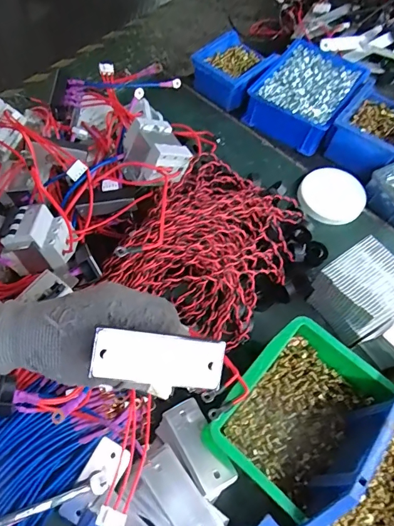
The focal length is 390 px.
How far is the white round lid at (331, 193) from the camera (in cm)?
62.8
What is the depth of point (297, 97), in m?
0.69
